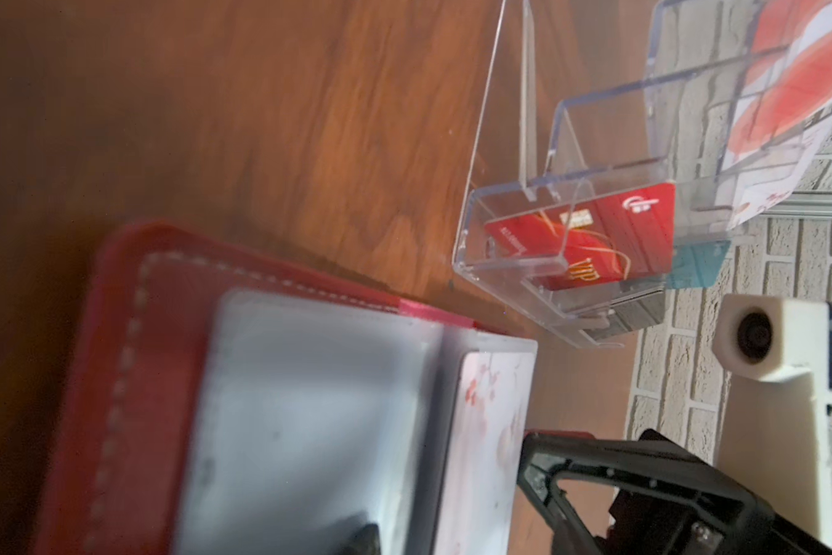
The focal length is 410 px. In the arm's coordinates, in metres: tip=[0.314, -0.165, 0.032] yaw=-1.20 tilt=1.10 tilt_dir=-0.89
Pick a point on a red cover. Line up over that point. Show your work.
Red cover: at (165, 271)
Where the gripper would land: (431, 530)
Gap right in the picture ~ -0.044 m
Gap up in the picture ~ 0.062 m
Picture right, in the arm's axes = (cos(yaw), sin(yaw)) = (cos(-1.20), sin(-1.20)) = (0.362, -0.932)
Picture up, in the arm's axes = (-sin(yaw), cos(yaw)) = (0.932, 0.362)
Move = gap right * picture right + gap up * picture up = -0.044 * (0.362, -0.932) + 0.062 * (0.932, 0.362) = (0.042, 0.063) m
Goal = tip + move = (0.314, -0.165) + (0.042, 0.063) = (0.356, -0.102) m
Distance to move = sqrt(0.042**2 + 0.063**2) = 0.076 m
Lined up before moving (within 0.02 m)? 0.076 >= 0.02, so no
